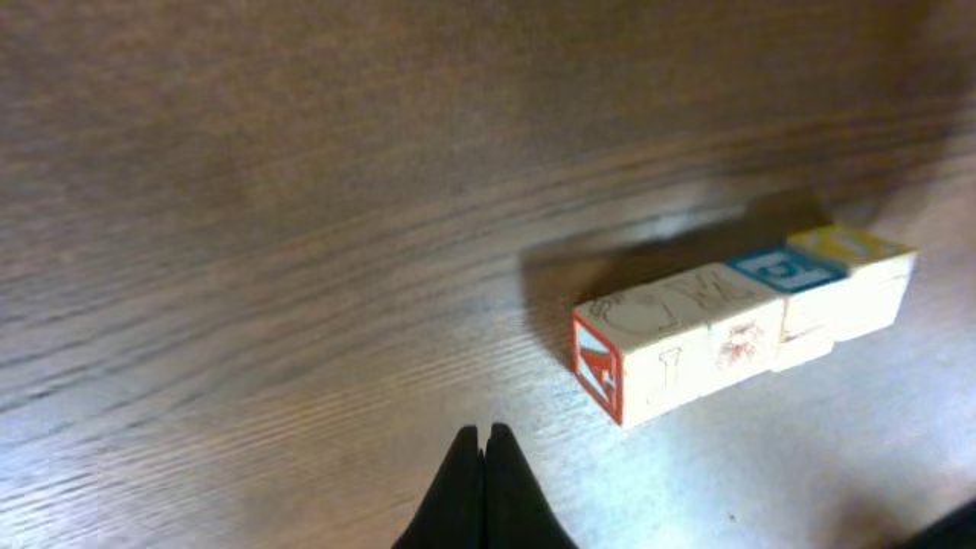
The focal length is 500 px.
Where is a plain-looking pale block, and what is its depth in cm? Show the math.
Pixel: (876, 260)
Endpoints: (842, 227), (889, 323)
Apparent size = sqrt((889 - 842)**2 + (323 - 227)**2) = 107 px
Real size ~ 3.9 cm
Depth = focal length * real size / apparent size = 500 * 3.9 / 107 = 18.2 cm
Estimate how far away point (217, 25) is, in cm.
10.3
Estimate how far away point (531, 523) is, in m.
0.060
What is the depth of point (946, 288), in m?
0.252
